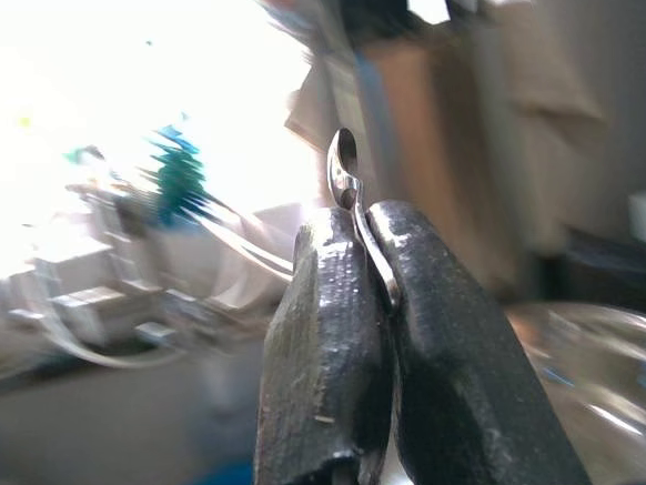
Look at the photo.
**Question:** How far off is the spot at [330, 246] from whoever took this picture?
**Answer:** Looks like 2.8 inches.

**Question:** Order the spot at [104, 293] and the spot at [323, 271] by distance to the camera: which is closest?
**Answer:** The spot at [323, 271] is the nearer one.

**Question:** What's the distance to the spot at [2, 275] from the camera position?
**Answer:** Its depth is about 20.6 inches.

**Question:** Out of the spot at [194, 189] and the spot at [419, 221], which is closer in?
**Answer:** The spot at [419, 221], by the look of it.

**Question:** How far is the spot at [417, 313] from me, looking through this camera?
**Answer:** It's about 2.4 inches away.

